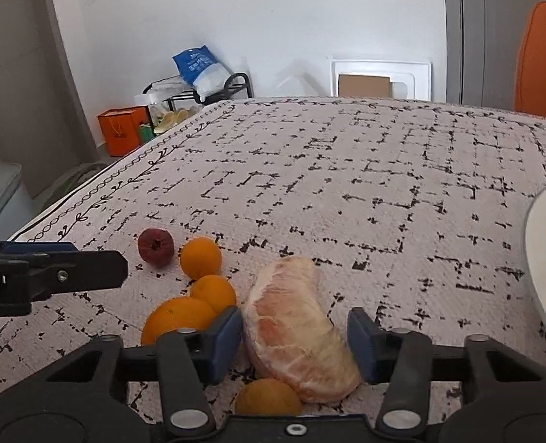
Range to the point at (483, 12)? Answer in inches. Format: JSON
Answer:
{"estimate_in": 43.6}
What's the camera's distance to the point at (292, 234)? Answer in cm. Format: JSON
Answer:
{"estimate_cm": 22.5}
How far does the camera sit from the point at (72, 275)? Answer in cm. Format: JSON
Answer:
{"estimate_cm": 14.1}
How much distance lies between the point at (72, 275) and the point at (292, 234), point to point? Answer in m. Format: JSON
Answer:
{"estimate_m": 0.132}
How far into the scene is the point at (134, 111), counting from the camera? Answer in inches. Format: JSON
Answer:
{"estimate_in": 83.8}
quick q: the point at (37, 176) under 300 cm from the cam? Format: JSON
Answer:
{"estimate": true}
